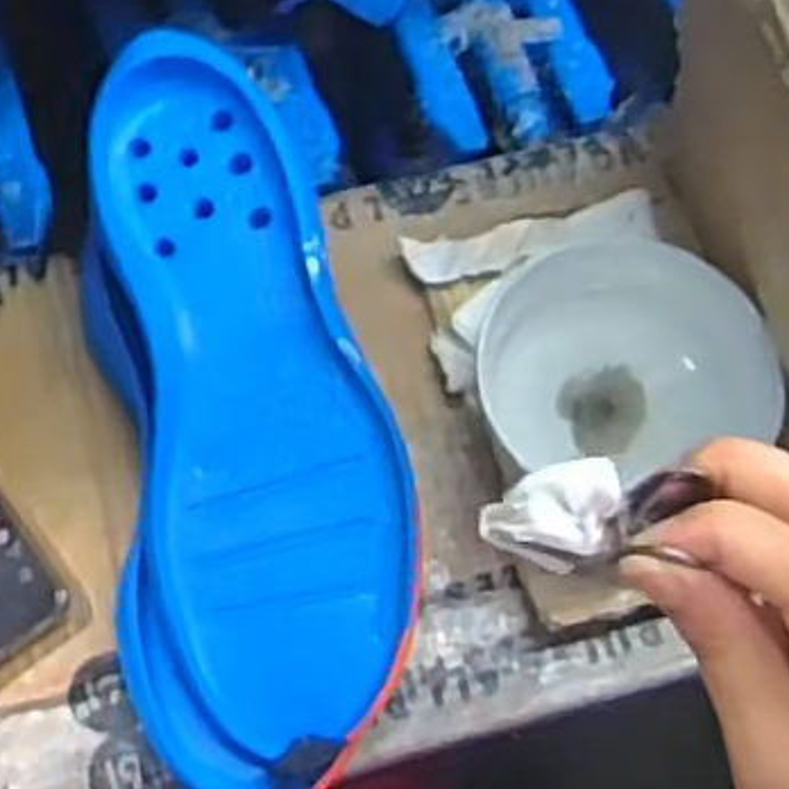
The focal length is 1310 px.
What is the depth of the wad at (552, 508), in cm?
32.3
